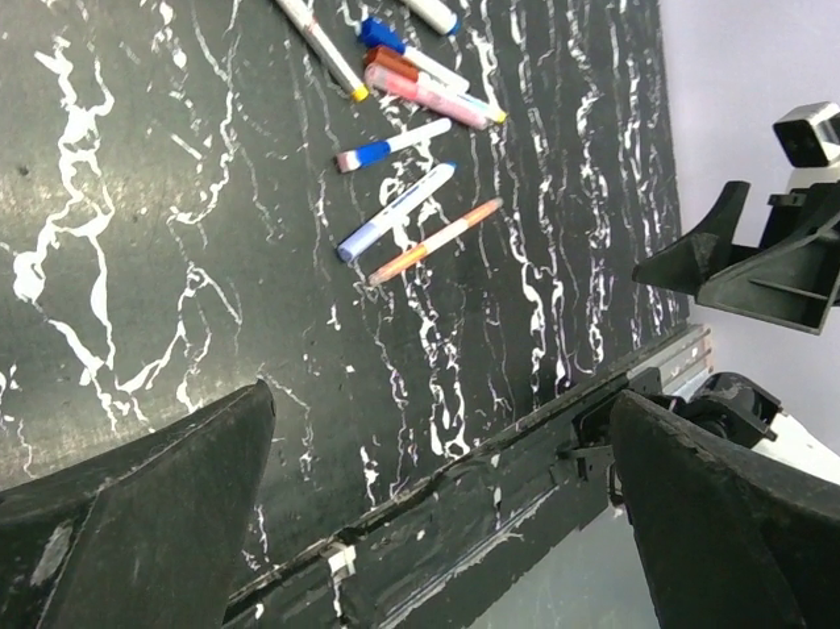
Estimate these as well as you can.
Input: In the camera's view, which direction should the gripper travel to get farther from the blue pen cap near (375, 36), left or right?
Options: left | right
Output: right
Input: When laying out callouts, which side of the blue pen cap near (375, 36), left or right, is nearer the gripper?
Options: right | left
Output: right
